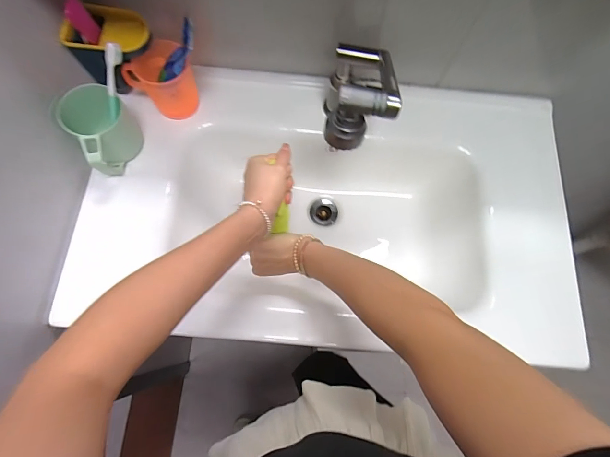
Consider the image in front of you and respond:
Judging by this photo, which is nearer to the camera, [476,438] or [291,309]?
[476,438]

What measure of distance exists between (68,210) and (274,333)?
1.248 ft

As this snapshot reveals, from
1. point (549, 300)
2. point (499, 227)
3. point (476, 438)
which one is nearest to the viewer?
point (476, 438)

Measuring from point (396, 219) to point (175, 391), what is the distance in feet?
3.329

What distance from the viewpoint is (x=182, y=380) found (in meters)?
1.221

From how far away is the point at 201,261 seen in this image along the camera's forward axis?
0.340 meters

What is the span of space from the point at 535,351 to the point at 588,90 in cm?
84.1

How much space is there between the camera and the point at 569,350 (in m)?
0.589

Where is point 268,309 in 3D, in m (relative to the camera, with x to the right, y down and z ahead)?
(-0.058, 0.128, 0.547)

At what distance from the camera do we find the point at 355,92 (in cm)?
35.1

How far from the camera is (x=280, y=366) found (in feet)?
3.936

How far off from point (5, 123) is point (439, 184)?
0.680m

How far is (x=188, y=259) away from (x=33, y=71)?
1.284ft

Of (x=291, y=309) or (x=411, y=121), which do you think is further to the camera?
(x=411, y=121)

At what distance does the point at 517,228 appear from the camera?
0.663 meters

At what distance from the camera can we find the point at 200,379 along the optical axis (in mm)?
1221

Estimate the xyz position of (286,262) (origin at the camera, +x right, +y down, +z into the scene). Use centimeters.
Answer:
(-2.6, 4.7, 48.7)

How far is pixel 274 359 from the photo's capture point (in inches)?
47.60

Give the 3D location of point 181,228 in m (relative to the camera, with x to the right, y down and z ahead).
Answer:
(-0.216, -0.001, 0.602)

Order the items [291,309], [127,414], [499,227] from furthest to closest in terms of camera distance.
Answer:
[127,414] > [499,227] > [291,309]

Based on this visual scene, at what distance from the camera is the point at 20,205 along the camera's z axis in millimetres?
485

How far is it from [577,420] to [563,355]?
52.8cm
